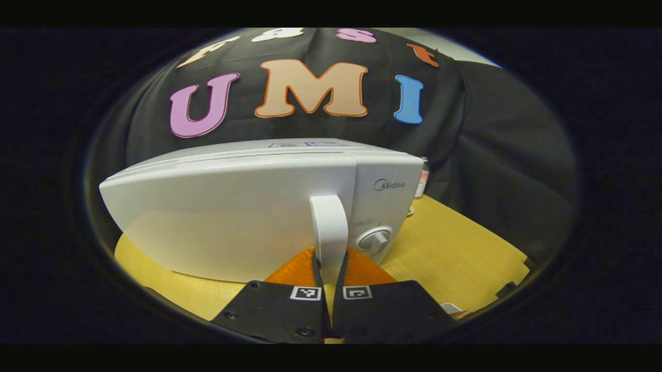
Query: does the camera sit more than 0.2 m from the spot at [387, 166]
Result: no
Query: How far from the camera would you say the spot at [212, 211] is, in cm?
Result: The depth is 10.1 cm.
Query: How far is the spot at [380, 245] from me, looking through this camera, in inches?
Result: 5.7 in from the camera.
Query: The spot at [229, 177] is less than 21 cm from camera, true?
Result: yes
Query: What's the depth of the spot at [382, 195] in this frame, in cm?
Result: It's 13.4 cm away.
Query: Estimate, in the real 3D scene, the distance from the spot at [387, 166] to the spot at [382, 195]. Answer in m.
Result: About 0.028 m, straight-line.
